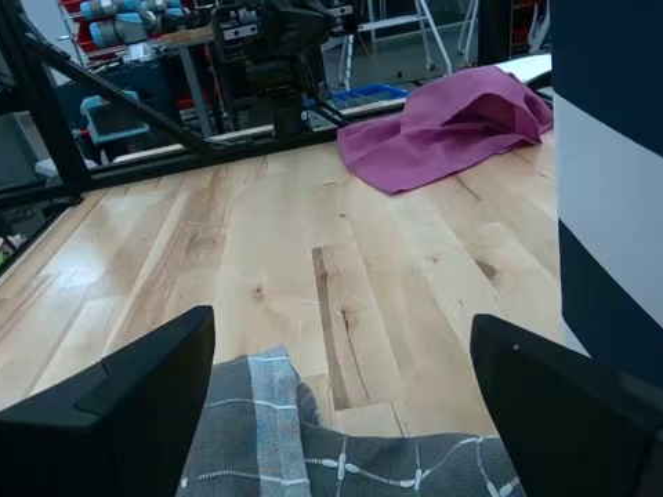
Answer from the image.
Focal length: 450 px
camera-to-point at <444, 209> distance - 418 mm
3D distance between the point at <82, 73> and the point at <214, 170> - 208 mm
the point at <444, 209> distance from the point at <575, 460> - 357 mm
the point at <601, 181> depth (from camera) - 164 mm
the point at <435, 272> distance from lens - 341 mm
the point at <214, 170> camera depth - 615 mm
